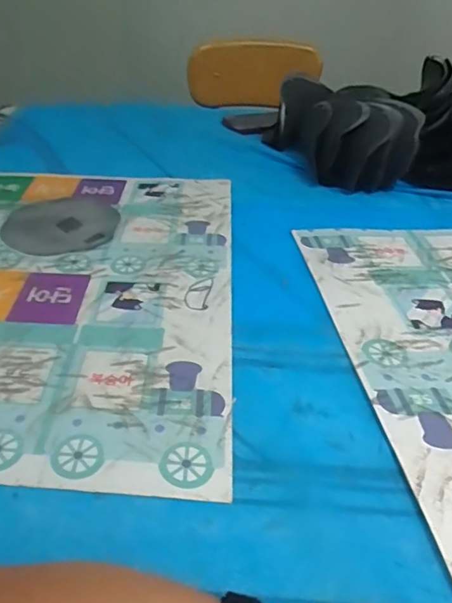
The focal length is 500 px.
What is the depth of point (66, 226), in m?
0.665
